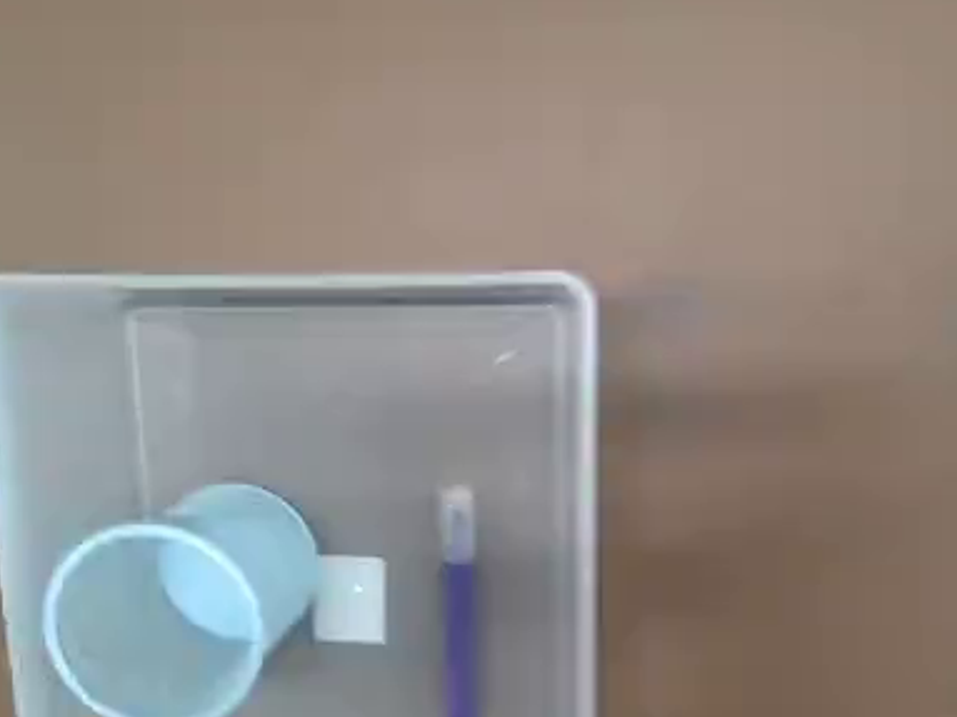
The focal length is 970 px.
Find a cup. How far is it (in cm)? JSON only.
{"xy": [168, 608], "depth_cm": 49.2}
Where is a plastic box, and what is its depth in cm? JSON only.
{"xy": [351, 395], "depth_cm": 47.1}
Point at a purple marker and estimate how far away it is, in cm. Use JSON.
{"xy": [458, 513], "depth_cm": 48.3}
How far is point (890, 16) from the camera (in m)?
0.439
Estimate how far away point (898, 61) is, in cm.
44.3
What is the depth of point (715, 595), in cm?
49.3
